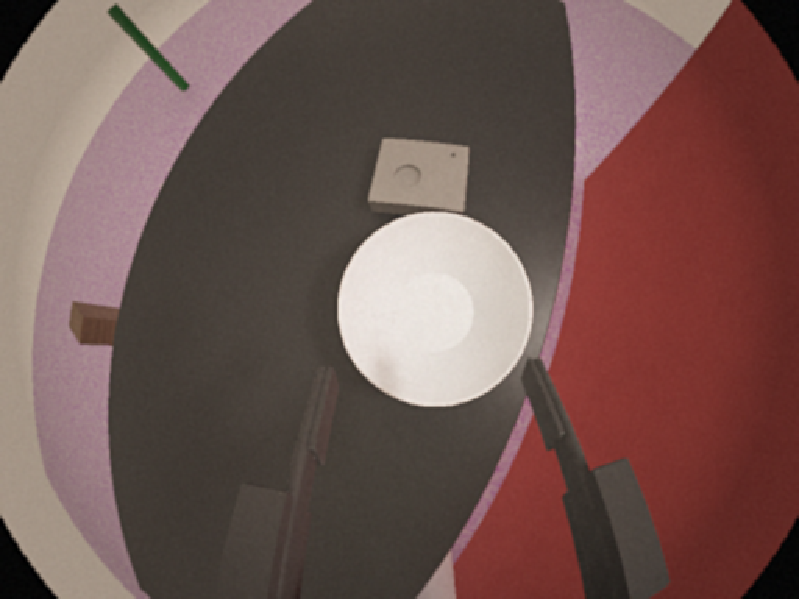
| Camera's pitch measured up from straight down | 9 degrees |
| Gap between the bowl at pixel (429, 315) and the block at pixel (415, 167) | 3.2 cm |
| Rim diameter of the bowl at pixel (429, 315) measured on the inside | 13.4 cm |
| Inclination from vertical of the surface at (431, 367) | 38 degrees |
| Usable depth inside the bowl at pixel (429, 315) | 4.7 cm |
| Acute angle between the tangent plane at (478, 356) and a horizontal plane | 53 degrees |
